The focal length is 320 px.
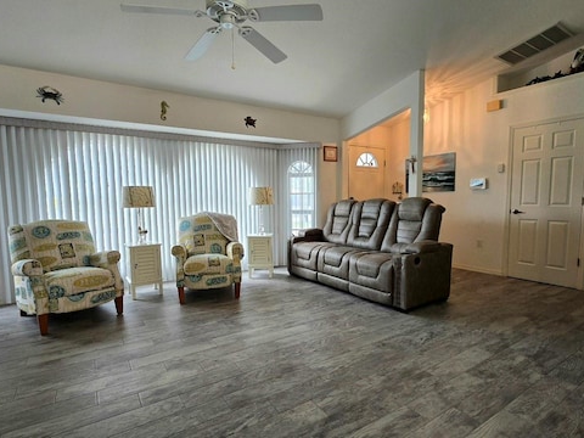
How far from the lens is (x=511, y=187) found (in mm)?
4584

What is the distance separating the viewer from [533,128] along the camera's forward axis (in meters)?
4.32

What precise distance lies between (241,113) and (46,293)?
3.25 meters

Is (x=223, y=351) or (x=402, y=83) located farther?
(x=402, y=83)

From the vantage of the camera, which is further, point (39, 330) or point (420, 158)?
point (420, 158)

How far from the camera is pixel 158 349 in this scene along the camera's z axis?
258 centimetres

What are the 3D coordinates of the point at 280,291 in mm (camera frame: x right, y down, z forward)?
(-148, 936, 4146)

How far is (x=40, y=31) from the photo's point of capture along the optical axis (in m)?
2.84

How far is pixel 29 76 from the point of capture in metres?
3.37

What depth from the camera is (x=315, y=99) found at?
4.76m

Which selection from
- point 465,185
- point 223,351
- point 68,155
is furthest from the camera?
point 465,185

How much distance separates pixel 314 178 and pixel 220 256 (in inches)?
90.4

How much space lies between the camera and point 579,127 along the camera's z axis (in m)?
3.92

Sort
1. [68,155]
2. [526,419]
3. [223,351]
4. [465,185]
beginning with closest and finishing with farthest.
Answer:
1. [526,419]
2. [223,351]
3. [68,155]
4. [465,185]

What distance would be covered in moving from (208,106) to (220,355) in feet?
11.0

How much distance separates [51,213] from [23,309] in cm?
127

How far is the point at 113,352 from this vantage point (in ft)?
8.37

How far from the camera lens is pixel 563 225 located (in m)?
4.11

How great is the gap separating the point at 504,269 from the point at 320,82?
3.81 metres

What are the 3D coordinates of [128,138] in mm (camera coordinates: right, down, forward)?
(-2225, -1102, 4373)

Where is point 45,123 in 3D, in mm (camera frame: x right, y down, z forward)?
(-2919, -1133, 3818)

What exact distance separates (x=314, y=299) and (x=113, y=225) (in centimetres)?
284

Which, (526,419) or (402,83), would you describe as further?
(402,83)
